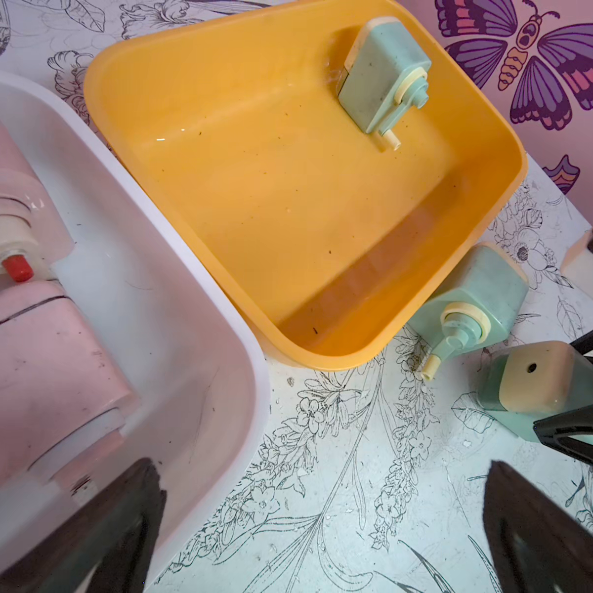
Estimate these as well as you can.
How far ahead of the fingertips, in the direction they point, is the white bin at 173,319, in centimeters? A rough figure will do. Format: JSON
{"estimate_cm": 13}
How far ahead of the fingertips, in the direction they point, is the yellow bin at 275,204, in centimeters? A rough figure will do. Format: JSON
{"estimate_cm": 23}
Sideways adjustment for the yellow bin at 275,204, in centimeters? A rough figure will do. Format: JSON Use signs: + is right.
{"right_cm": -4}
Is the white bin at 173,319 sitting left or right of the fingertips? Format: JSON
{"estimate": "left"}
